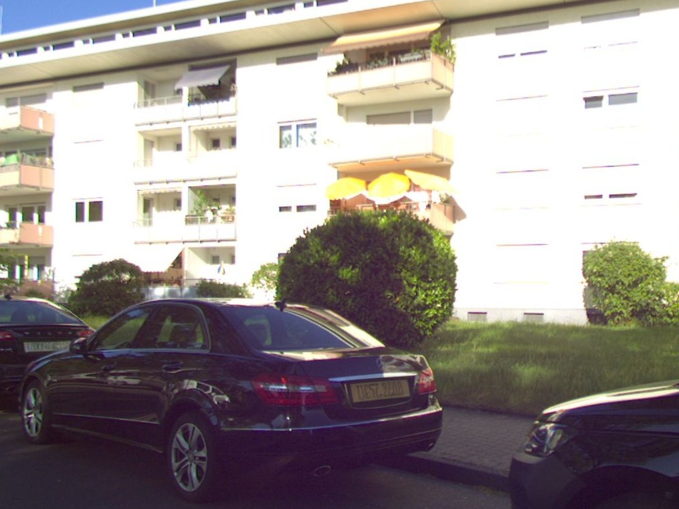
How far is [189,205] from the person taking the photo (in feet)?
105

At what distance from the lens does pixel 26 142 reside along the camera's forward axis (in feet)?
122

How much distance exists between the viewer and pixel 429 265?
12.2 metres

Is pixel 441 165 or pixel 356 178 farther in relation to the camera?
pixel 356 178

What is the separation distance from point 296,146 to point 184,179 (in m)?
5.72

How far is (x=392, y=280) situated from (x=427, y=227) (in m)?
1.66

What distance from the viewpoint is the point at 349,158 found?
26784 mm

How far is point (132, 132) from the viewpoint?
33586 millimetres

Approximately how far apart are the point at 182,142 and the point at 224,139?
2.52m

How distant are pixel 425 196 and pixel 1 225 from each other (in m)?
23.9

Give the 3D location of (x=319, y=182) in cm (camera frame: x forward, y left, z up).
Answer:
(2876, 76, 297)

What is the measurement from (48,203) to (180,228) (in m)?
8.97

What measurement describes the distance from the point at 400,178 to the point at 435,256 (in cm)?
1341

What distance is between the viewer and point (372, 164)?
2674cm

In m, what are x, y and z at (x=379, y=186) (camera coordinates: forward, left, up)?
(25.23, -1.58, 2.50)

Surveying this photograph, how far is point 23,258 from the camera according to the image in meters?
37.0

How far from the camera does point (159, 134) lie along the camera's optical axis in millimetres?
33987

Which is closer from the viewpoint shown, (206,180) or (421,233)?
(421,233)

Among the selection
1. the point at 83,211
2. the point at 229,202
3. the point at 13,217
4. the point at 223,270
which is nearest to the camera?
the point at 223,270

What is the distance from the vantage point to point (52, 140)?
3632cm

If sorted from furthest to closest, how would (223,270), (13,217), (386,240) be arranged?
(13,217) → (223,270) → (386,240)

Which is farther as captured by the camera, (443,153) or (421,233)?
(443,153)

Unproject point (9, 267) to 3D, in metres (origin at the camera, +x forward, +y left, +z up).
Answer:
(31.52, 14.51, -0.57)
